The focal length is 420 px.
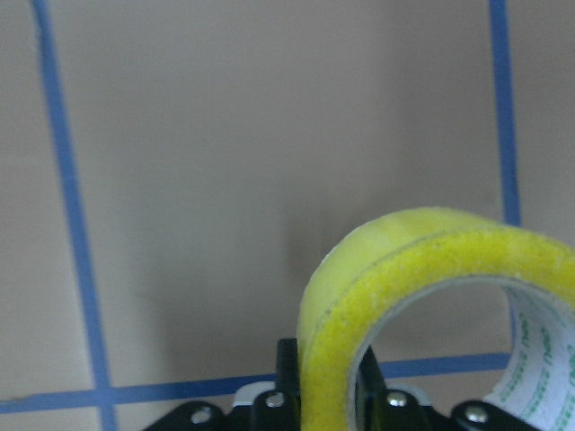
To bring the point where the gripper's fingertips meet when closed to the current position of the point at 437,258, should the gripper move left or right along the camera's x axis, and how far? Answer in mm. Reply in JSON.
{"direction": "right", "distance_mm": 33}

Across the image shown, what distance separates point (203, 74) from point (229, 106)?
2.6 cm

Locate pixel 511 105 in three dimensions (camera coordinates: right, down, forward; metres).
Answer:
(0.139, -0.069, 0.262)

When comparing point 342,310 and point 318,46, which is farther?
point 318,46

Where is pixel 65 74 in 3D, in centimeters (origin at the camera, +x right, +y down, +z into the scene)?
(-14.2, -8.8, 25.9)

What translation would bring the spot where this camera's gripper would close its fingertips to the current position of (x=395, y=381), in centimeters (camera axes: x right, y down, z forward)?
(5.8, 5.2, 11.6)

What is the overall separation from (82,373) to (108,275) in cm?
6.9

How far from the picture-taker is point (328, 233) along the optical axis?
0.268 m

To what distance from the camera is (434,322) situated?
0.896 feet

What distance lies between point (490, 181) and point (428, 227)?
0.145m

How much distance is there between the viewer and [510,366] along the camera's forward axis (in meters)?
0.186

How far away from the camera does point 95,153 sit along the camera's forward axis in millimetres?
263

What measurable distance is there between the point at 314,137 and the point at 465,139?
0.096 meters

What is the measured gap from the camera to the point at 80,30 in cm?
25.7

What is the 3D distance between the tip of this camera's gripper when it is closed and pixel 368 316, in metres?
0.043

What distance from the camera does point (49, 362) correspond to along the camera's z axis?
275 mm

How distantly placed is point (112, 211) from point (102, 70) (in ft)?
0.290

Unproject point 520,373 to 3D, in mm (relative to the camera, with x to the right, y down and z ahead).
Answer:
(99, 69, 180)

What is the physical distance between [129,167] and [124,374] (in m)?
0.137

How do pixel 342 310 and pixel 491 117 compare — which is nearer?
pixel 342 310

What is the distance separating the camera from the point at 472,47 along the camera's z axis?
0.259 m

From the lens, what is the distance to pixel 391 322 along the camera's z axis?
27.4cm

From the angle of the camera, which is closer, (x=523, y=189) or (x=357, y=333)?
(x=357, y=333)

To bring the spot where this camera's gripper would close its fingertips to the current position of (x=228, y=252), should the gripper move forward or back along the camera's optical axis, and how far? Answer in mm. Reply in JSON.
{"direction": "forward", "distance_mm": 109}

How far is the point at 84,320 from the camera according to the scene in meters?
0.273
